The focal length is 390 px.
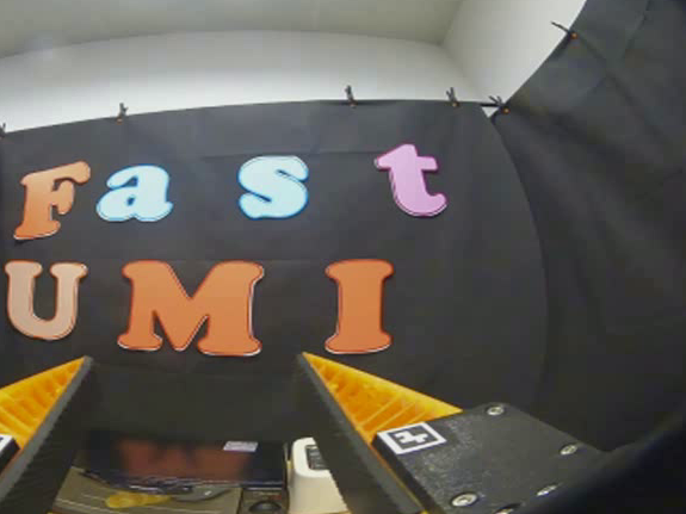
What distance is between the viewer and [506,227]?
1.206m

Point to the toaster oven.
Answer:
[177,487]

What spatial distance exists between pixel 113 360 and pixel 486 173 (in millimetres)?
1305

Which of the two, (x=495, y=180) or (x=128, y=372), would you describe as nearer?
(x=128, y=372)

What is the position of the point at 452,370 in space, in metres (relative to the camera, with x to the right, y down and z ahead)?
(0.333, 0.357, 1.039)

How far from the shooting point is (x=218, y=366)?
919 mm

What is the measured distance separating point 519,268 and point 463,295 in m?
0.251

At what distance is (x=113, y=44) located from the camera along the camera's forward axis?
1.796 m

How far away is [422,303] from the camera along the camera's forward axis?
3.494ft

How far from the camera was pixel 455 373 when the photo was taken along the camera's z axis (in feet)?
3.409

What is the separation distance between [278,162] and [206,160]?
0.215m

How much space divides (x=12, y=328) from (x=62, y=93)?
167.6 cm

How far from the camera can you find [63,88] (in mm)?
1618

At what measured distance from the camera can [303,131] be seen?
1162mm

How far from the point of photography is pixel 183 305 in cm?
93.8

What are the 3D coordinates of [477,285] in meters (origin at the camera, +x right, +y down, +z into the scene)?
(0.413, 0.100, 1.125)
